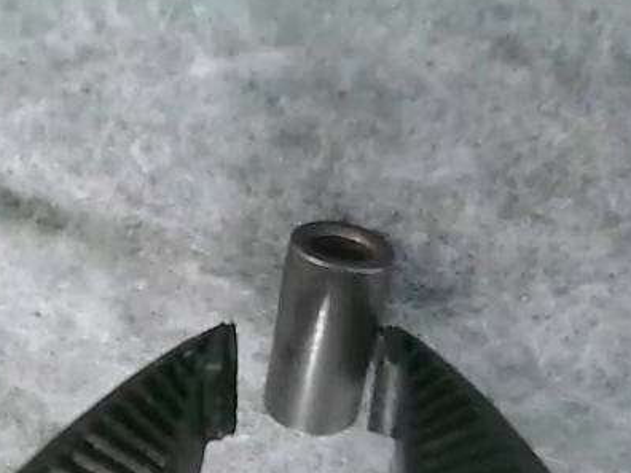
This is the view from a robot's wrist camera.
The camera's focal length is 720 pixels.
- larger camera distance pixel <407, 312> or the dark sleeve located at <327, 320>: pixel <407, 312>
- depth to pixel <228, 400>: 5 inches
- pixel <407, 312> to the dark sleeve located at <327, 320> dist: 1 inch
